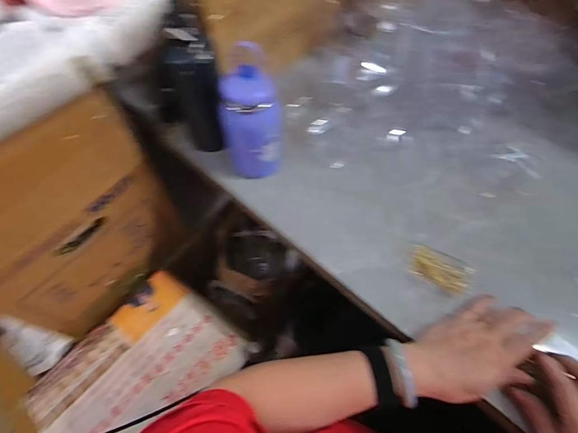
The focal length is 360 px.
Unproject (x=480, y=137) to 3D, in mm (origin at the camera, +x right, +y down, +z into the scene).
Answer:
(294, -122, 549)

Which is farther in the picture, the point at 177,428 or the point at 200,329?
the point at 200,329

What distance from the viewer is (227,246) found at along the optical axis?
823 millimetres

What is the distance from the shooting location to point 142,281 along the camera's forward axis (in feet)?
2.548

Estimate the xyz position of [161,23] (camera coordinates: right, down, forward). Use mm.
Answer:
(-142, -215, 396)

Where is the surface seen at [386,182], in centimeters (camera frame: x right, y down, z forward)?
(13.9, -4.9, 51.0)

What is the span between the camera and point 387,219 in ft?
1.631

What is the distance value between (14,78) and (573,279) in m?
0.662

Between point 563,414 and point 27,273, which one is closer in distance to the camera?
point 563,414

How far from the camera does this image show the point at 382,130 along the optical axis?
1.788 feet

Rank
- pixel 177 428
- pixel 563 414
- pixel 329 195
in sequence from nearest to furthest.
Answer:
pixel 177 428
pixel 563 414
pixel 329 195

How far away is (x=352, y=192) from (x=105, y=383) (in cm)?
57.0

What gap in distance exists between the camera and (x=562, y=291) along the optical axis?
468 mm

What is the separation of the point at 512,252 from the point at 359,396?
314 mm

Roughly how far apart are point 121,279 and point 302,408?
0.528 meters

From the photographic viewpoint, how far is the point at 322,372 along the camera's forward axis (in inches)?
15.06

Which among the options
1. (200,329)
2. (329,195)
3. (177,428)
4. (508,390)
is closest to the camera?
(177,428)

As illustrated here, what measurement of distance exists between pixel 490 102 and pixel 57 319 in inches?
32.60

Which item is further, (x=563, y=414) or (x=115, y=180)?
(x=115, y=180)

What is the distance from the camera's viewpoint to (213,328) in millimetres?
700

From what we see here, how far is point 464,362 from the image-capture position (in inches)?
14.61

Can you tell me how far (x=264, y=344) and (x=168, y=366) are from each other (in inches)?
19.83

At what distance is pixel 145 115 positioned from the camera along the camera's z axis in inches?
22.49
